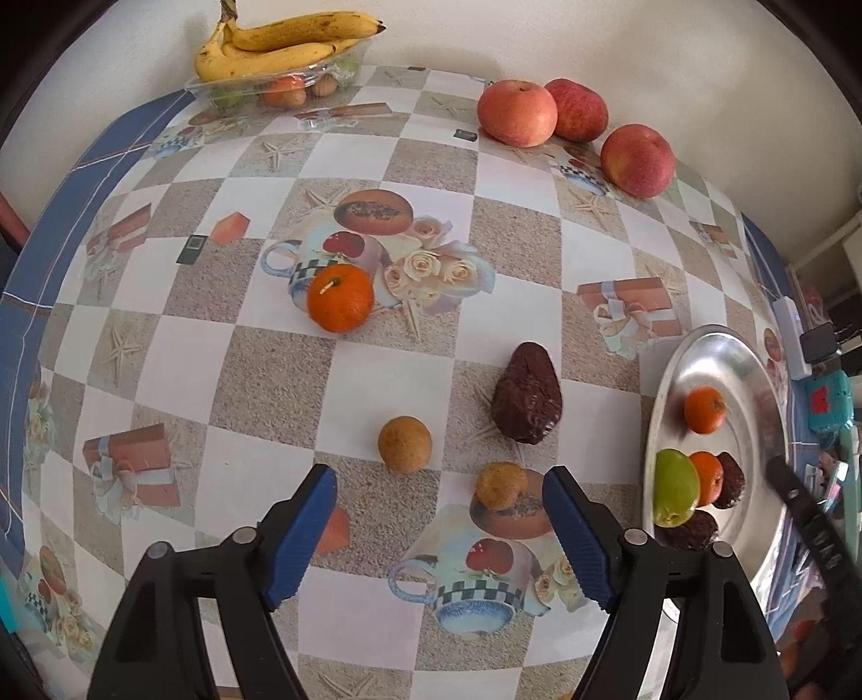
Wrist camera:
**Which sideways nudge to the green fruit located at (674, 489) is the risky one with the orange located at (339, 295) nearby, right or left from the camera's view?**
Left.

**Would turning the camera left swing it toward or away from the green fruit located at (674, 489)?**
Away from.

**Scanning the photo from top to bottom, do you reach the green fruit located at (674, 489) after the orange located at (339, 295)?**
Yes.

